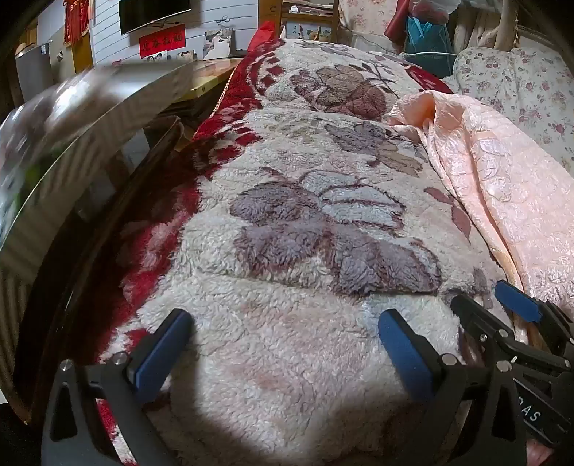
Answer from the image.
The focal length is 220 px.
Input: Does the camera see the spot at (131, 341) at a greater distance than the spot at (160, 185)? Return a boolean.
Output: false
Input: How far away from the viewer does the spot at (371, 419) sit?
Output: 6.8 cm
Input: Find the depth of the spot at (195, 168).
Output: 19.2 cm
